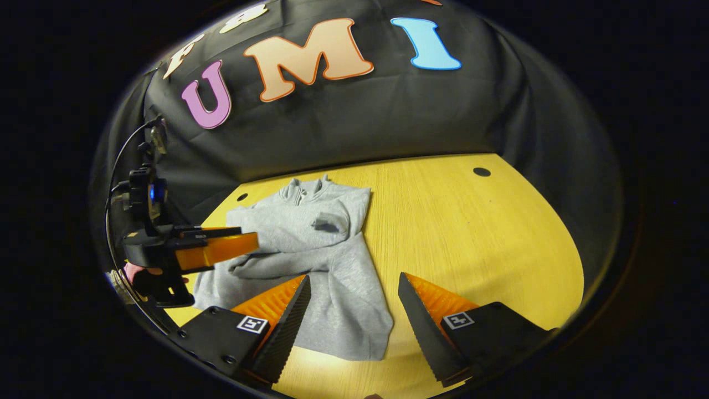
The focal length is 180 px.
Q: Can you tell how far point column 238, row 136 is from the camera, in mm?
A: 514 mm
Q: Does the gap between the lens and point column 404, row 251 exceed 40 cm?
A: no
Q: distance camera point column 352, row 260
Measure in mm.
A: 260 mm
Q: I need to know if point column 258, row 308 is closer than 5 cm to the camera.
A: no
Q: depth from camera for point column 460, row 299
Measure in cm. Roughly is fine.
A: 9 cm
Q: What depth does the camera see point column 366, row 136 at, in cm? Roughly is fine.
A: 52 cm
